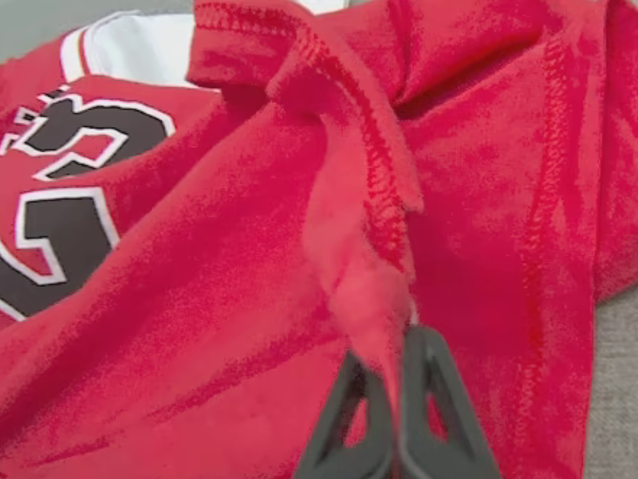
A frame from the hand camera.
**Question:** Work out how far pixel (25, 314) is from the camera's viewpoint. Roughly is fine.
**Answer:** 203mm

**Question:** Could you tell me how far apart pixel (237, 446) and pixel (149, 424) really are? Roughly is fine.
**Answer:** 29mm

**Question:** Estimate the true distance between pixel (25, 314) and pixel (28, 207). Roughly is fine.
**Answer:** 30mm

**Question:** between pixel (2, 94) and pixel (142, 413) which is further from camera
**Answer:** Pixel (2, 94)

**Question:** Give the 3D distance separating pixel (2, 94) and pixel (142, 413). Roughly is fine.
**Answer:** 172mm

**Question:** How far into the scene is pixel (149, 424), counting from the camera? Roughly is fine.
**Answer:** 182mm

